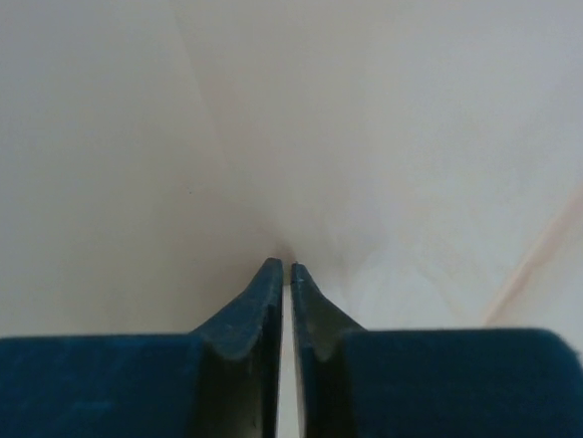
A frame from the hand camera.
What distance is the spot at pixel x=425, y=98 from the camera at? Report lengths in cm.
14.9
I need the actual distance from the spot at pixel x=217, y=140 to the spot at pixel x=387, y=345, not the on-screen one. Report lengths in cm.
12.0
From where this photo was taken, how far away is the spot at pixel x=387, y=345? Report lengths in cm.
3.4
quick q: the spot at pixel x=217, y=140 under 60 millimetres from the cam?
No.
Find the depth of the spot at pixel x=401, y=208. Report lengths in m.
0.155
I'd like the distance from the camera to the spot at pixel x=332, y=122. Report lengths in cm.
14.6
